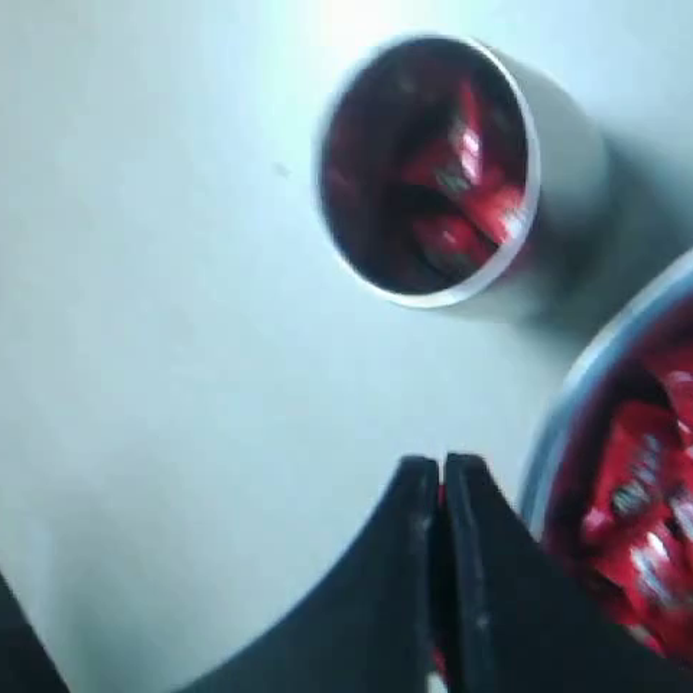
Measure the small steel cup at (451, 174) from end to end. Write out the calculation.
True span ≈ 8.3 cm
Endpoints: (320, 158), (608, 194)
Apparent span = √((608 − 320)² + (194 − 158)²) = 290 px
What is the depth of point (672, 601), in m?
0.206
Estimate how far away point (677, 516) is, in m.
0.208
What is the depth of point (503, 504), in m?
0.098
